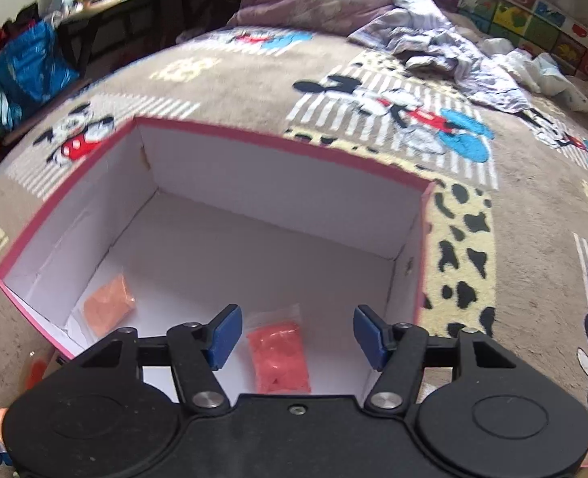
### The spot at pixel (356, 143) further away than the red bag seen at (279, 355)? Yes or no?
Yes.

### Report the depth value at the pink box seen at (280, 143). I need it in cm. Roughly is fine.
About 22 cm.

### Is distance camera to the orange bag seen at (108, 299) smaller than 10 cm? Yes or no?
No.

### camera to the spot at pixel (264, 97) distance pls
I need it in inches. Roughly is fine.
About 19 in.

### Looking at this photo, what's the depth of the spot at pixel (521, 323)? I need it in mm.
About 242 mm.

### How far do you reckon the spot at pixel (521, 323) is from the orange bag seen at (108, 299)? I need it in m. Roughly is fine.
About 0.41 m.

